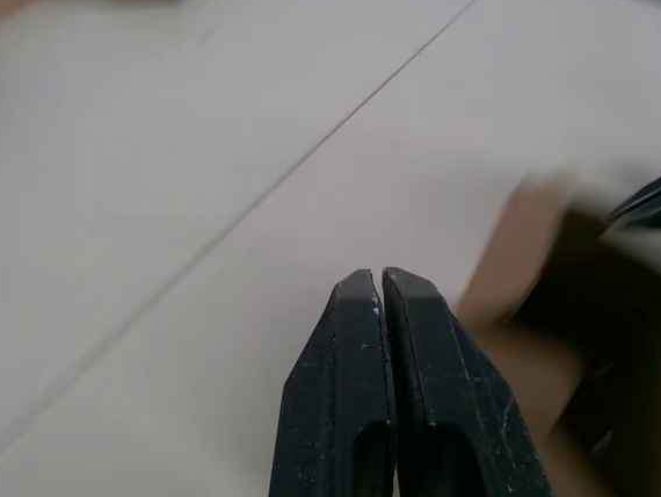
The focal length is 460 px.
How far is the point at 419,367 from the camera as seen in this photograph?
0.062 m

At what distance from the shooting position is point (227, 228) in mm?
302

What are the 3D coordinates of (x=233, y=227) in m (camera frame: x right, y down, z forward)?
(-0.064, -0.014, 0.303)

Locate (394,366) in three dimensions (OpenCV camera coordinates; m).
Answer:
(0.010, 0.018, 0.069)

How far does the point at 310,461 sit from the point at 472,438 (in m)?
0.020

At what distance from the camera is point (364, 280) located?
8.4 cm

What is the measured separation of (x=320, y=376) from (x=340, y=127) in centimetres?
32.0

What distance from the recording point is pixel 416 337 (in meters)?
0.067

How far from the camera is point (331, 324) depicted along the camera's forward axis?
75 millimetres

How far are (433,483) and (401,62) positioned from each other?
417 millimetres

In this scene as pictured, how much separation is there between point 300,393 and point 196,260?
0.783 feet

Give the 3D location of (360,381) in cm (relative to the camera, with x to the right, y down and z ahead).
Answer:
(0.4, 1.8, 6.1)

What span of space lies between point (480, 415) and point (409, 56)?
425mm

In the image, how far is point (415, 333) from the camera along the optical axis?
68 mm

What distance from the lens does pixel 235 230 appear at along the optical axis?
30.0 cm

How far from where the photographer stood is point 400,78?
1.325 ft

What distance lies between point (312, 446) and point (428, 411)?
0.050ft

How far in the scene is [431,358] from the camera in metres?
0.064
